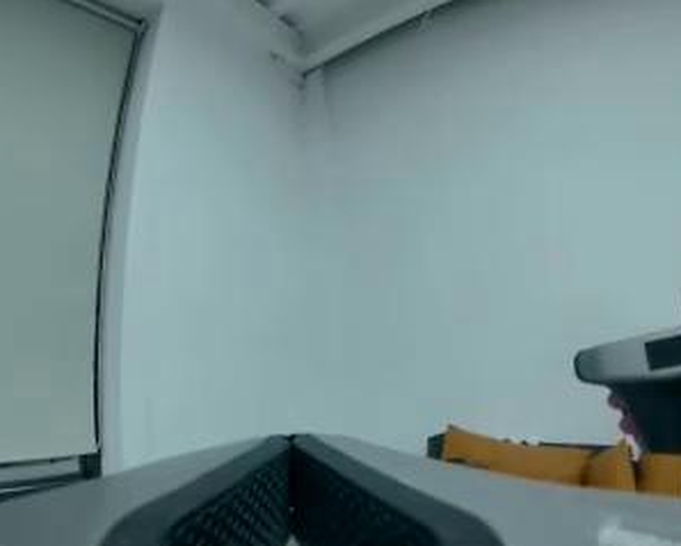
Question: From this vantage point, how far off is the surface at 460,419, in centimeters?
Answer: around 141.4 centimeters

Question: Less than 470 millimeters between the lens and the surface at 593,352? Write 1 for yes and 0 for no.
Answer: 1

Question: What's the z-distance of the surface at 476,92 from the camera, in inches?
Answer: around 57.9 inches

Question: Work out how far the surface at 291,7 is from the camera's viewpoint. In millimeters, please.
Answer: around 1613 millimeters

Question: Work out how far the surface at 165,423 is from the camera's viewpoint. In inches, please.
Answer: around 42.7 inches

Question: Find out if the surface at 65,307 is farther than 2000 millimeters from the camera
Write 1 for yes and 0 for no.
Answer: 0

